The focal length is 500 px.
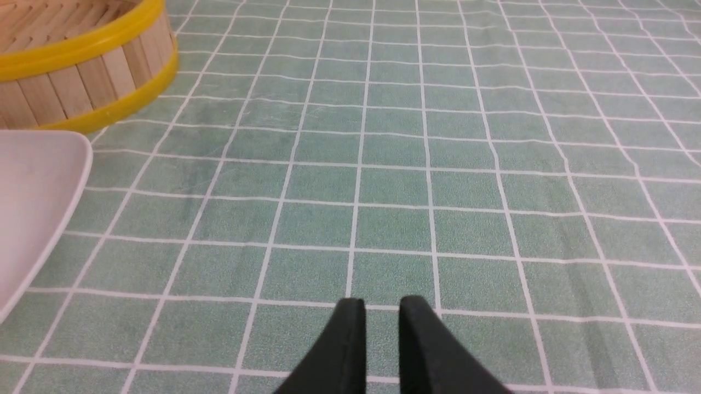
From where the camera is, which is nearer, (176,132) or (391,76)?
(176,132)

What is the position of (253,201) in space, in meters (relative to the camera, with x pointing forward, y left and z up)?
(0.325, 0.070, 0.003)

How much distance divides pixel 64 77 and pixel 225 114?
11.2 cm

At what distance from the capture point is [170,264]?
0.285 meters

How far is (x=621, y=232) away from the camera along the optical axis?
1.015 ft

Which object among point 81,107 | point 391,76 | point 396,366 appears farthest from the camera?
point 391,76

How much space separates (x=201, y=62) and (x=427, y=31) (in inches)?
9.10

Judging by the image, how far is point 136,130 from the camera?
37.8 cm

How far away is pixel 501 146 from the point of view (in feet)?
1.230

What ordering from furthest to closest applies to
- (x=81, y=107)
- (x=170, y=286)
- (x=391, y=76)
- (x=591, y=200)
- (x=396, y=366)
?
(x=391, y=76)
(x=81, y=107)
(x=591, y=200)
(x=170, y=286)
(x=396, y=366)

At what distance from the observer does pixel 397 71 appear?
458mm

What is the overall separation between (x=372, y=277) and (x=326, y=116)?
0.170 meters

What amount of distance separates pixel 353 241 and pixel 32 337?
0.173 metres

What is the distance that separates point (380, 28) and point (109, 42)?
0.893ft

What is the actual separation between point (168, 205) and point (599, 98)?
0.357 meters

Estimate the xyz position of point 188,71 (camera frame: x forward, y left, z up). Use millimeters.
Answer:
(450, 156, 122)

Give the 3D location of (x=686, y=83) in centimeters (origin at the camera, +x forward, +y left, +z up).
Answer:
(44.7, -29.2, 11.0)

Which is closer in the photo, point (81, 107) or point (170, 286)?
point (170, 286)

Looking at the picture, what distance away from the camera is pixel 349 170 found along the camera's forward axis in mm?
351

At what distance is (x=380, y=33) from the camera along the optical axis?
0.518 m

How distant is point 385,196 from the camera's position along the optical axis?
33.1 cm

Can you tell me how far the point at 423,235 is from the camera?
306mm
